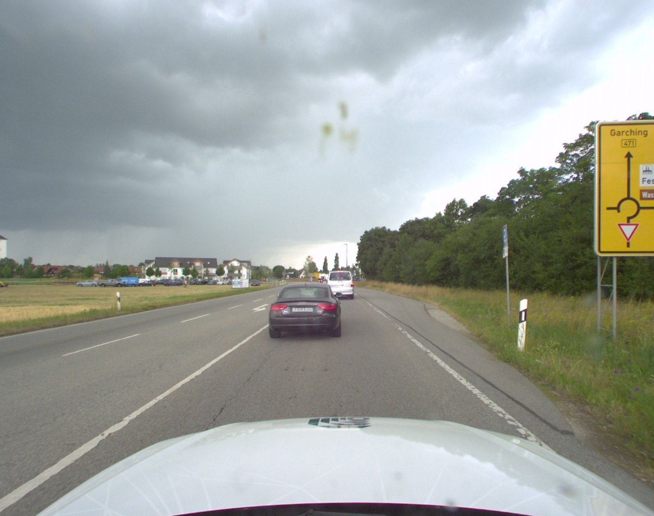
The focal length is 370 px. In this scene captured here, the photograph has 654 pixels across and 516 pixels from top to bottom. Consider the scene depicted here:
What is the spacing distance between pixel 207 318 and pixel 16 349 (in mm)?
6573

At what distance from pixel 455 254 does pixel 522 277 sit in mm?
9802

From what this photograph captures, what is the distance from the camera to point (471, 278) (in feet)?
109

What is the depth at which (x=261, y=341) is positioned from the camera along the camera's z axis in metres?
9.02

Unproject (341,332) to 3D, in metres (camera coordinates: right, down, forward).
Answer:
(0.35, 1.82, 9.09)

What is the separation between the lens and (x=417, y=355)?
23.3 ft

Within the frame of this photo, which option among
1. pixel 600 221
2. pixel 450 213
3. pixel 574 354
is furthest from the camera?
pixel 450 213

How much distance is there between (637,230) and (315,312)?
7286mm

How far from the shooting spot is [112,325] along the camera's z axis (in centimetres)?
1324

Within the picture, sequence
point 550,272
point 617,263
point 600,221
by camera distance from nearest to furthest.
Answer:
point 600,221, point 617,263, point 550,272

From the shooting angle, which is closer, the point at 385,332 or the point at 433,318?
the point at 385,332

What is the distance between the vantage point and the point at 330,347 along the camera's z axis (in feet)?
26.6

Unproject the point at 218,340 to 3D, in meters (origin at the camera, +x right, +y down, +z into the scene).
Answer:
(-2.71, 2.06, 9.37)

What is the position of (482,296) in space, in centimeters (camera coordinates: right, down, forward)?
(1036, 257, 2456)

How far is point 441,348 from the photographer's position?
7.72 metres

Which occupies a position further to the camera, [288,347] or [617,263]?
[617,263]

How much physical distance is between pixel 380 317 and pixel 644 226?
8107 mm

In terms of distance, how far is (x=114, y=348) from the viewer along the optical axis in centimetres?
860

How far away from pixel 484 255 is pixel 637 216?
19381 mm

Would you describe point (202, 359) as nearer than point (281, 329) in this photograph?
Yes

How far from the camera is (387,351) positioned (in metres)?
7.46

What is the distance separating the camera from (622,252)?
26.5ft

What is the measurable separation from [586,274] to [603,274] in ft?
2.28
